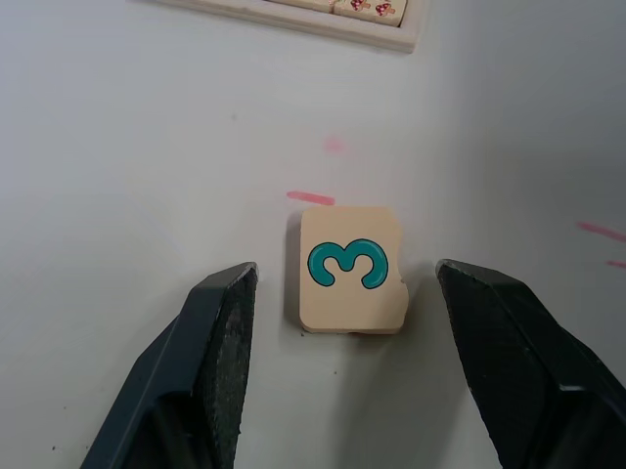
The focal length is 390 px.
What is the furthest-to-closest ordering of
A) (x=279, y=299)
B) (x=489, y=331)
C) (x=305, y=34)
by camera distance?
(x=305, y=34) > (x=279, y=299) > (x=489, y=331)

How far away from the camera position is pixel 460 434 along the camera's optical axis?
87 millimetres

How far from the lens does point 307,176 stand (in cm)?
11.7

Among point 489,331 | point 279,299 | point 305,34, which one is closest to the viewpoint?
point 489,331

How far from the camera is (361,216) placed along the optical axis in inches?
4.29

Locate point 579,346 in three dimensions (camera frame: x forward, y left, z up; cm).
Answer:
(6.1, -4.3, -1.8)

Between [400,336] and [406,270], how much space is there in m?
0.02

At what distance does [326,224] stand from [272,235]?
0.01 metres

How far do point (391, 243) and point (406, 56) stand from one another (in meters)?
0.08

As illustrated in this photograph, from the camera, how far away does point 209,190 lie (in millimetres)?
113

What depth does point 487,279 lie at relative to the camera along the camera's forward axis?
0.255 feet

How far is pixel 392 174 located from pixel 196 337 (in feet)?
0.26

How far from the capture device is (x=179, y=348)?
6.1cm

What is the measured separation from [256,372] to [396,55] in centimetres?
12.2

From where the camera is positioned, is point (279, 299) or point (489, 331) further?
point (279, 299)

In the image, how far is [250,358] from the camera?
0.09 meters

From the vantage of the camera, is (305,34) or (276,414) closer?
(276,414)

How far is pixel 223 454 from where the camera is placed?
0.06 metres

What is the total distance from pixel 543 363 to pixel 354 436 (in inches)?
1.78

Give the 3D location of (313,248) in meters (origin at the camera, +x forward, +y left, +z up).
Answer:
(0.104, 0.000, -0.004)

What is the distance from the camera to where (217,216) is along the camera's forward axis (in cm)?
10.9

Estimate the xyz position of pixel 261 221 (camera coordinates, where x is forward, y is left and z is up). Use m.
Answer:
(0.109, 0.015, 0.004)

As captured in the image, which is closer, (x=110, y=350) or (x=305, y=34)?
(x=110, y=350)
